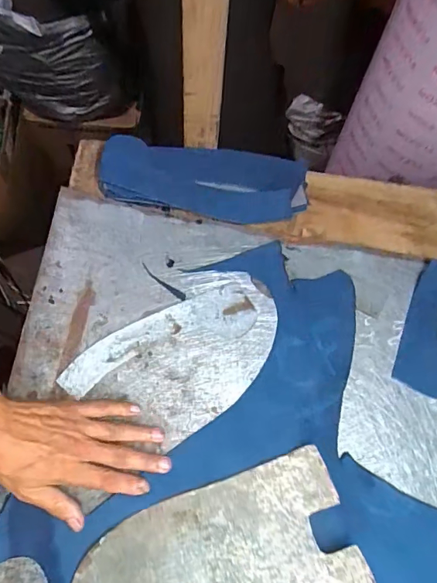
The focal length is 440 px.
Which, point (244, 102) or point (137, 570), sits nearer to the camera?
point (137, 570)

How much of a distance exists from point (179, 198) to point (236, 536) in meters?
0.353

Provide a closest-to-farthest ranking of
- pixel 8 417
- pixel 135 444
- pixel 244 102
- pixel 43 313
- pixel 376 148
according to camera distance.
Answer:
pixel 8 417 < pixel 135 444 < pixel 43 313 < pixel 376 148 < pixel 244 102

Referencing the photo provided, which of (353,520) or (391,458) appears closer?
(353,520)

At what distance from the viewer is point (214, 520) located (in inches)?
15.29

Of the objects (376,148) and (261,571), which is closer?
(261,571)

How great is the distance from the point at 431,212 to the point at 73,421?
1.483 feet

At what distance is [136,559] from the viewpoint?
36.9 centimetres

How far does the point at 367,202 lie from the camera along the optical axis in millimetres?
537

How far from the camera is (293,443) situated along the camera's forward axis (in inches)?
16.82

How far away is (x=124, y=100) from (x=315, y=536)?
122.7 centimetres

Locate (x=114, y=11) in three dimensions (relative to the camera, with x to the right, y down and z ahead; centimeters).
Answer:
(-26.7, -69.7, 120.3)

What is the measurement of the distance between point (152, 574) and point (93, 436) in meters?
0.133

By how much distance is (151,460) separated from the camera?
0.401 meters

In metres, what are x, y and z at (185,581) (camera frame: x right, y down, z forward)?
(-0.029, 0.255, 0.360)

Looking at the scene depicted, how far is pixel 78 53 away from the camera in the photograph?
44.91 inches

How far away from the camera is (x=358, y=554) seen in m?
0.374

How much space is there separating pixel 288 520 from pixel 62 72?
3.911 feet

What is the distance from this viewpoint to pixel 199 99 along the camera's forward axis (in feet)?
1.595

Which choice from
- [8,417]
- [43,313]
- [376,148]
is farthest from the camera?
[376,148]

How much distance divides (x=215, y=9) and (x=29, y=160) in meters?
1.140

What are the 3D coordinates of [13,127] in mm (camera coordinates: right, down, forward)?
(-604, -473, 1340)

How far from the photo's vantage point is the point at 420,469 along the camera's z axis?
432 millimetres
